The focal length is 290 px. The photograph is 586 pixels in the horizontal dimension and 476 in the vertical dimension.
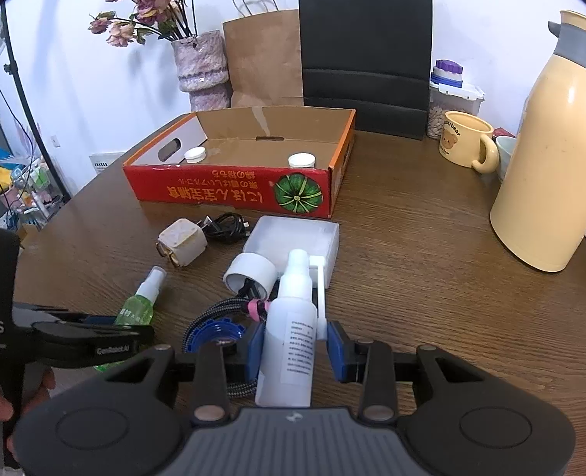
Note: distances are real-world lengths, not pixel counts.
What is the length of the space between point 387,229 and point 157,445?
12.94 inches

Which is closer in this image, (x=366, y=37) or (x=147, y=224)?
(x=147, y=224)

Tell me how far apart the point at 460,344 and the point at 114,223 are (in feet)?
1.62

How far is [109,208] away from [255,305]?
14.71 inches

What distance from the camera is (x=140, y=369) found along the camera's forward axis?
0.07m

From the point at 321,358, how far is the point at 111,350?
165 mm

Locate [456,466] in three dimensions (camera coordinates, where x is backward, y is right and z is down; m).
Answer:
(-0.033, 0.030, 0.040)

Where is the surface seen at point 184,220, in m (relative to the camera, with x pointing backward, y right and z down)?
(-0.328, -0.130, -0.023)

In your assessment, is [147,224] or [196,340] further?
[147,224]

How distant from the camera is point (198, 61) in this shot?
56.7cm

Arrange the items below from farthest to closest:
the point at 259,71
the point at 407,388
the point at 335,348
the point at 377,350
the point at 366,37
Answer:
the point at 259,71 → the point at 366,37 → the point at 407,388 → the point at 335,348 → the point at 377,350

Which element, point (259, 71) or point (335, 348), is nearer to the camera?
point (335, 348)

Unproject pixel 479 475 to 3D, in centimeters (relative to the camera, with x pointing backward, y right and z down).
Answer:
(-2.9, 3.3, 4.1)

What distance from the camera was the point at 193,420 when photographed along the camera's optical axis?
0.164 feet

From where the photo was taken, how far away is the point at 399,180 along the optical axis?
41.0cm

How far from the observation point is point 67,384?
206 millimetres

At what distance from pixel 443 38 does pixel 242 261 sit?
615mm

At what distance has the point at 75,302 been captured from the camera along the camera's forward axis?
28.8cm

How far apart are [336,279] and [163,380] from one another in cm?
23.2

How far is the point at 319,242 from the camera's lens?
268 millimetres

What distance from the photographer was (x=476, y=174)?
421 millimetres

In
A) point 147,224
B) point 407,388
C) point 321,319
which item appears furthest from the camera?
point 147,224

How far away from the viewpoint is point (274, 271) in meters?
0.26
